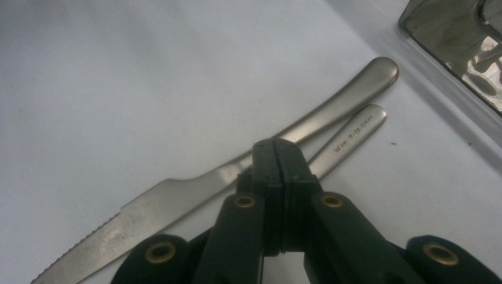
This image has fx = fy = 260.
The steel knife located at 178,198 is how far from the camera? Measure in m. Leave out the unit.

0.123

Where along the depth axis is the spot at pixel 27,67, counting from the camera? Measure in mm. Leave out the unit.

160

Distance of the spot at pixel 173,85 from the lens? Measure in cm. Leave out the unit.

15.0

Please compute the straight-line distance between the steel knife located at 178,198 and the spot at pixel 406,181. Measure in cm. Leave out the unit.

11.0

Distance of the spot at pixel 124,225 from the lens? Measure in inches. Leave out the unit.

4.7

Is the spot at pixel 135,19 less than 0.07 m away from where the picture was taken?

nope

